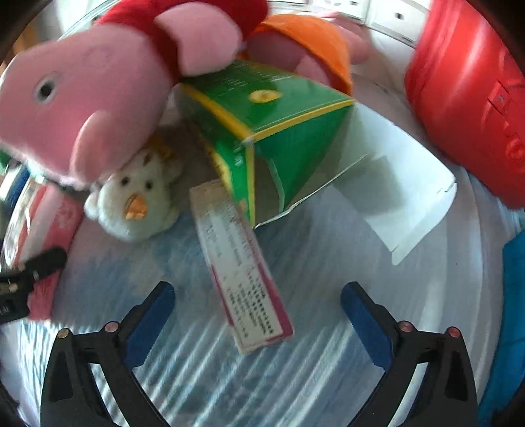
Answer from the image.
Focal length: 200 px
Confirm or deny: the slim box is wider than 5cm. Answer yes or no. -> No.
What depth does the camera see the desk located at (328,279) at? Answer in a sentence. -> The depth is 11.4cm.
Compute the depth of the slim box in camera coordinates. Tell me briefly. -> Roughly 11.0cm from the viewpoint.
